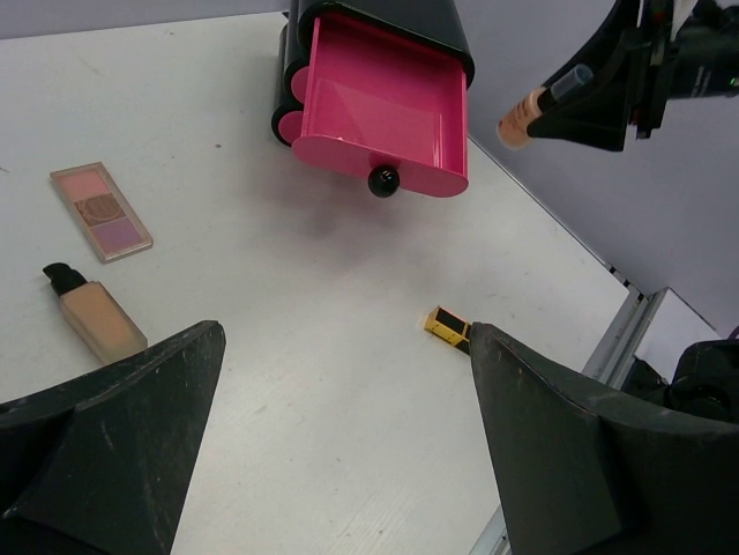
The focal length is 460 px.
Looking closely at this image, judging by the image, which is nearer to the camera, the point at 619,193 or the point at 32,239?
the point at 32,239

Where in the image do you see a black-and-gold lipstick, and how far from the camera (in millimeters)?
[447, 328], 481 millimeters

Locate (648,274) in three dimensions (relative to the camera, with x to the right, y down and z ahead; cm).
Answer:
(46.3, -1.2, 72.3)

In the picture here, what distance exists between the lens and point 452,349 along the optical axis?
49.4 cm

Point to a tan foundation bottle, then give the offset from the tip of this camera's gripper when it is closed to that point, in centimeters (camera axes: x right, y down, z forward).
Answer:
[98, 318], offset (-19.4, 1.1, 19.2)

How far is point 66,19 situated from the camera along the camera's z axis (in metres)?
0.518

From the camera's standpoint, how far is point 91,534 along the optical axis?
8.2 cm

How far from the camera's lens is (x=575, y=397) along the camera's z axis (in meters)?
0.083

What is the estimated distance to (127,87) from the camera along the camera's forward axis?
20.28 inches

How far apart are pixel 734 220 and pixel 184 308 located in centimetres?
71.5

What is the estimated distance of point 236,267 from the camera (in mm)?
446

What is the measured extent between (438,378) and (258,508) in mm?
214

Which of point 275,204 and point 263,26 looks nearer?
point 275,204

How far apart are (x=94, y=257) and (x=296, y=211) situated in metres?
0.208

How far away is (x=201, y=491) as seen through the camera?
0.335 meters

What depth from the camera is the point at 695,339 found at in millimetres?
672

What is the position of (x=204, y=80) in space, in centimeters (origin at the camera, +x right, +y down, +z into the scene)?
(-19.7, -25.5, 57.0)

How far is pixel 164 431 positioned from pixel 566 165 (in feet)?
2.470

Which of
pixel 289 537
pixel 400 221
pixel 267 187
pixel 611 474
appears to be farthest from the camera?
pixel 400 221

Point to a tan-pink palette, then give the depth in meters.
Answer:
[102, 211], 0.417 meters
